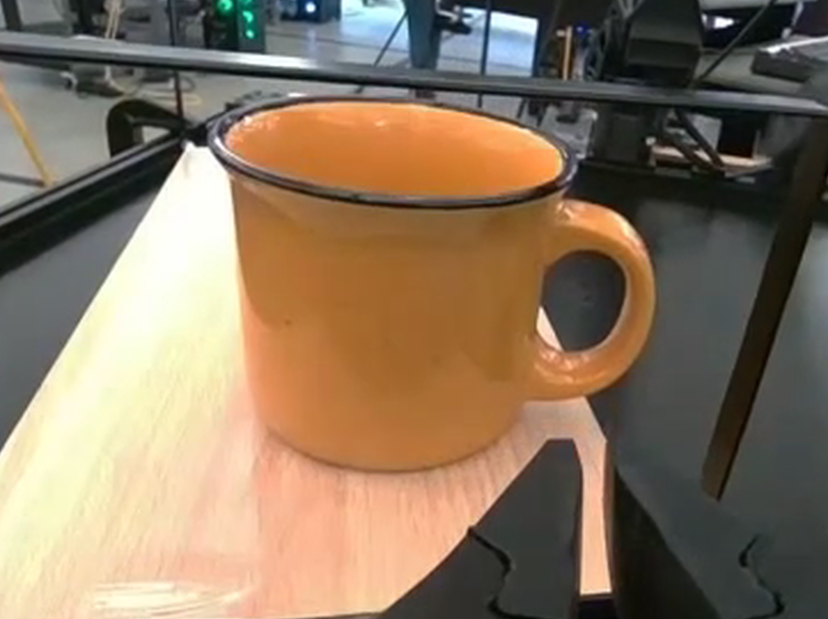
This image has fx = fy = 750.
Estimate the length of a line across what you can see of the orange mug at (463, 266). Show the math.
Real size ≈ 12.3 cm
Endpoints: (241, 302), (639, 238)
Apparent size = √((639 - 241)² + (302 - 238)²) = 403 px
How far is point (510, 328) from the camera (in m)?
0.228
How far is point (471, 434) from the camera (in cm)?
24.2
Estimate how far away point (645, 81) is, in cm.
64.0
